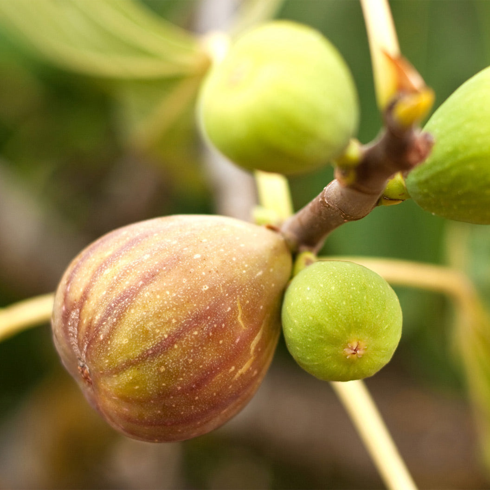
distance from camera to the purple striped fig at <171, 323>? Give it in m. 0.154 m.
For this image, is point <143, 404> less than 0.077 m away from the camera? No.
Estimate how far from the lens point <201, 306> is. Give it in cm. 15.6 cm.
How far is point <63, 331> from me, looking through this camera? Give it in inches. 6.7 in.
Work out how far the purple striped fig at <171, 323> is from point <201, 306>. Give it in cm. 0.7 cm.
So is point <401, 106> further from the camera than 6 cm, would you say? Yes.
